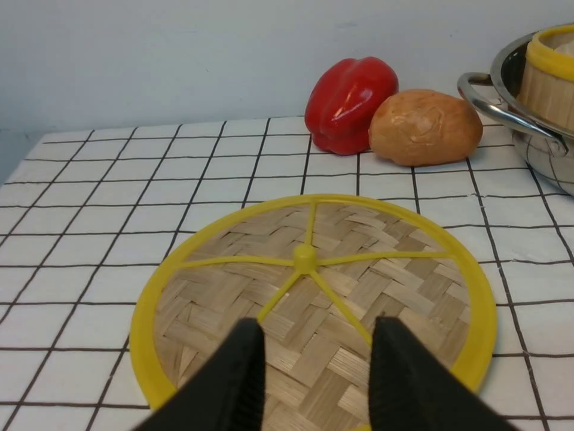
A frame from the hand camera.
Seen from the camera, the bun @ column 424, row 126 lies at a depth of 417mm.
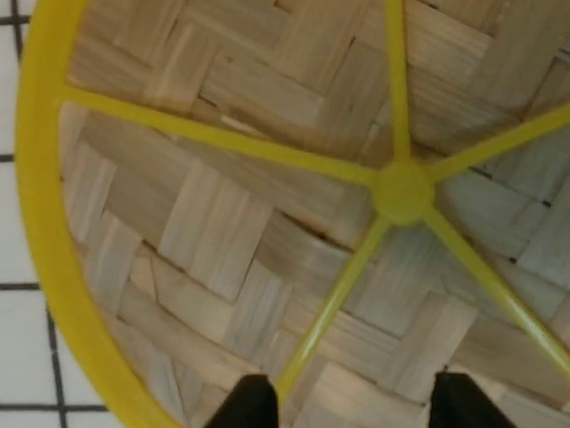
Seen from the camera, pixel column 145, row 286 lies at a depth of 193mm.
